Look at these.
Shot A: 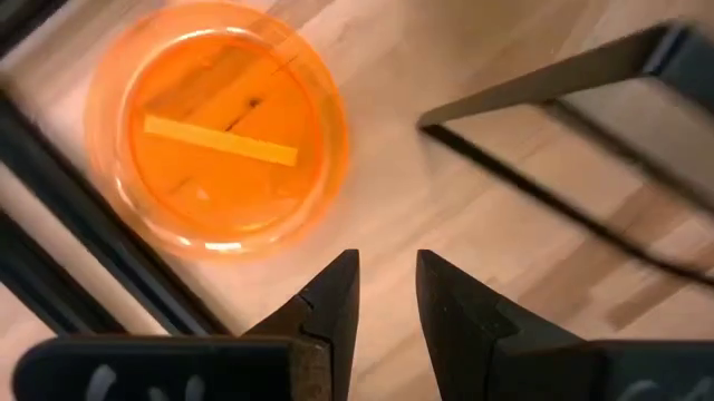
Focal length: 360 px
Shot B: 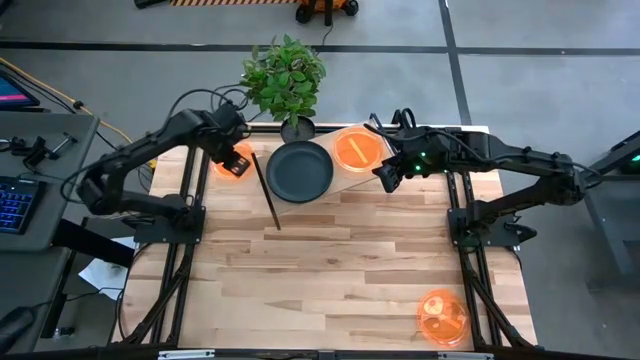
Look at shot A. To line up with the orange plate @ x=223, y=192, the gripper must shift left.
